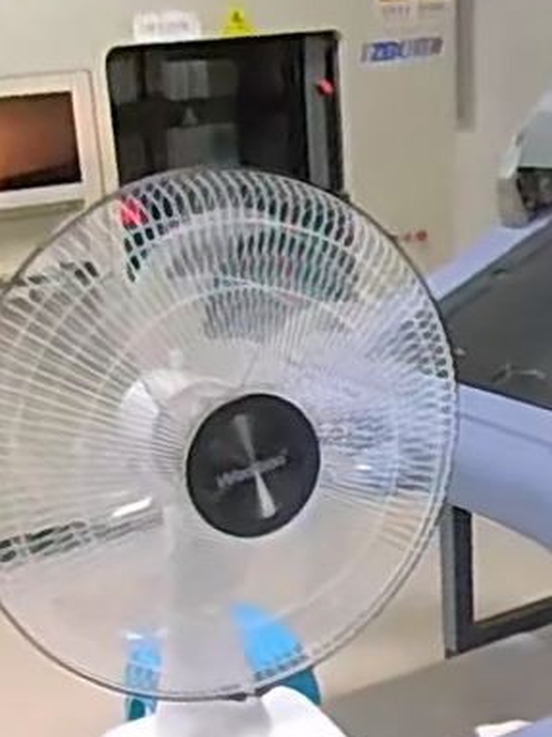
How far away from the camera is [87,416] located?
1056 mm

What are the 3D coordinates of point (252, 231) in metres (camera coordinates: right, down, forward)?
(-0.021, -0.121, 1.090)

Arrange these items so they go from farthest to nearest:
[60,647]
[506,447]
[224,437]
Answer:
[506,447] > [60,647] > [224,437]

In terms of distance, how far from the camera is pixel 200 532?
1.17 metres

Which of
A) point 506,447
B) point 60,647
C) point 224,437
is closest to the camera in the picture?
point 224,437

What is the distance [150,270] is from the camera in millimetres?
1038

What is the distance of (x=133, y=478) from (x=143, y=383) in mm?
94

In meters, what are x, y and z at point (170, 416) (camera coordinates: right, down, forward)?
(-0.099, 0.046, 1.103)

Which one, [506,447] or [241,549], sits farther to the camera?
[506,447]

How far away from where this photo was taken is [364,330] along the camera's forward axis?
1141 mm

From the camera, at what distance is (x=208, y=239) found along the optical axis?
1.06m

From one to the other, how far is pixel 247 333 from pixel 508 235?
1.83 meters

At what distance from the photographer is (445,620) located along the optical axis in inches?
104.22

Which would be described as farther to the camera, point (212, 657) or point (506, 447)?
point (506, 447)

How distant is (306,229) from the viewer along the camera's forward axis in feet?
3.66

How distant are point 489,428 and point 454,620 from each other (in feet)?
3.25

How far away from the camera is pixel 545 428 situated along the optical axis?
180.5 cm

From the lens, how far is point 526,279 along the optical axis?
8.679 feet

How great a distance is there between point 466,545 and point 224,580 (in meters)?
1.49

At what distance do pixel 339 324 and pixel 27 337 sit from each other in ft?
1.00

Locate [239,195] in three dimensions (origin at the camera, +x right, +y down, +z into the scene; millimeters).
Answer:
(-33, -153, 1087)

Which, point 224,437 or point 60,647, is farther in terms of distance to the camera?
point 60,647

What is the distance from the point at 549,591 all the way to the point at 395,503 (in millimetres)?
1576
